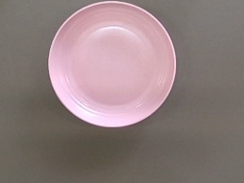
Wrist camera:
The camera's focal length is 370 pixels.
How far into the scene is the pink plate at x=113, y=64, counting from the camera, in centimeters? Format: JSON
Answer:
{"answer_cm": 59.2}
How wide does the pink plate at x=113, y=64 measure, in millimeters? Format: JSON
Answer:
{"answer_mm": 200}
